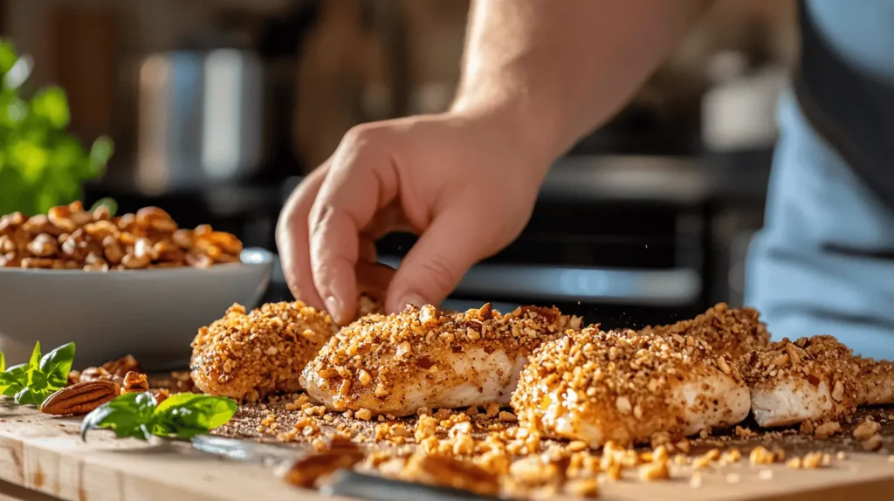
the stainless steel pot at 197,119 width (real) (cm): 22.6
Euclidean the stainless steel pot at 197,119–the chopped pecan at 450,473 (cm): 169.2
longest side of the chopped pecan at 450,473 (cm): 3.3
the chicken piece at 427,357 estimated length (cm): 12.4
